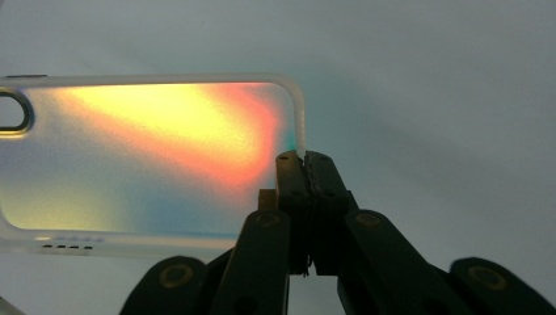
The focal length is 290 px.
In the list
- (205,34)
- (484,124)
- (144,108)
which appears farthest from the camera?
(205,34)

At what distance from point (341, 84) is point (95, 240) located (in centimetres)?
14.8

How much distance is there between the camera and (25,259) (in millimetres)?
219

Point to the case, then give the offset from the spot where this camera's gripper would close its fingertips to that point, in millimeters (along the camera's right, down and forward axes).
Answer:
(151, 154), offset (-52, -7, -15)

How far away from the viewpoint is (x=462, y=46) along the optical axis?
0.528ft

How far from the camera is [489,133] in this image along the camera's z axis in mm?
161

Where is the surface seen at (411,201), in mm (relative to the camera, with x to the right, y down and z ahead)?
(80, 27, 170)

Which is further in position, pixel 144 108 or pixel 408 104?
pixel 408 104

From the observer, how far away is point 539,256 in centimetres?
16.0

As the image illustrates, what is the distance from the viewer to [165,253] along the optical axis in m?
0.108

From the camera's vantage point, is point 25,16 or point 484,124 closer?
point 484,124

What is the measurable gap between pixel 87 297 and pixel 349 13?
0.885ft

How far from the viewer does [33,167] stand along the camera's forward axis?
0.330ft

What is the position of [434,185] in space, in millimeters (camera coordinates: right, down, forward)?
(93, 17, 167)

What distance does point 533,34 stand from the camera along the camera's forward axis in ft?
0.508

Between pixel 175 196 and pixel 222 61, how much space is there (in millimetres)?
114

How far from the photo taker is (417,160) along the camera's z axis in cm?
16.8

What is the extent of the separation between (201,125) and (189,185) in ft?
0.072
